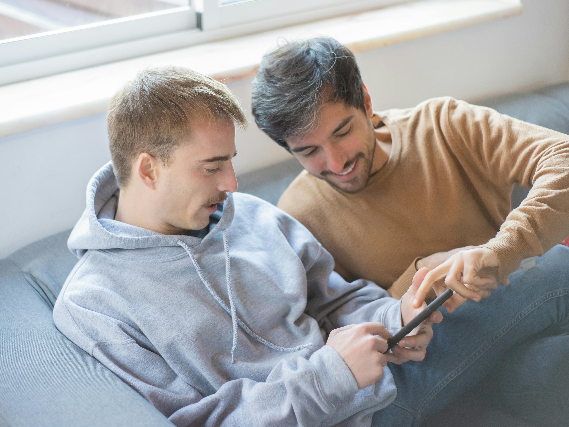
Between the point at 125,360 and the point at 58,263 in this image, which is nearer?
the point at 125,360

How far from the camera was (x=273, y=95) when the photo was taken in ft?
4.21

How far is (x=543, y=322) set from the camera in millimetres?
1253

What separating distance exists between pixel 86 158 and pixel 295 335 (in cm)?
72

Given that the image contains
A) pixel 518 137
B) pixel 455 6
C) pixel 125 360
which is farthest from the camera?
pixel 455 6

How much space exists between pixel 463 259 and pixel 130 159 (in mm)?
677

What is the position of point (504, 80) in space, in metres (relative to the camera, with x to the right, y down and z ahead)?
(0.85, -0.52, 2.18)

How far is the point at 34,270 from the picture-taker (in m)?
1.30

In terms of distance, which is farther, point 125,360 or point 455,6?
point 455,6

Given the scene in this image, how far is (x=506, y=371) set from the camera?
1221 mm

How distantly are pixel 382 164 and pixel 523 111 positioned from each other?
0.77 m

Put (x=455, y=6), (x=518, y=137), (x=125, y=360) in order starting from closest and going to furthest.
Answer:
1. (x=125, y=360)
2. (x=518, y=137)
3. (x=455, y=6)

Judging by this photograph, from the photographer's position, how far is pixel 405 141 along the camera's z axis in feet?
4.68

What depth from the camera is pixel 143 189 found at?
114 cm

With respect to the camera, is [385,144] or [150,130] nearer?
[150,130]

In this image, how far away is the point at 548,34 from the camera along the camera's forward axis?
2.23 metres

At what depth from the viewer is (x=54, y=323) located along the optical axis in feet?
3.72

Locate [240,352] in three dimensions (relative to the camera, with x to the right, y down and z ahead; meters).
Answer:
(-0.09, 0.28, 1.14)

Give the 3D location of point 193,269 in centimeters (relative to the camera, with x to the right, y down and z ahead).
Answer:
(-19, 12, 117)

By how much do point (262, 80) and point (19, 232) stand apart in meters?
0.71

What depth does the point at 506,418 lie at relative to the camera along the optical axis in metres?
1.16

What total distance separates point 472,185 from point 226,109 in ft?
2.18

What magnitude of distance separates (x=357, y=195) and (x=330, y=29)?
2.66 ft
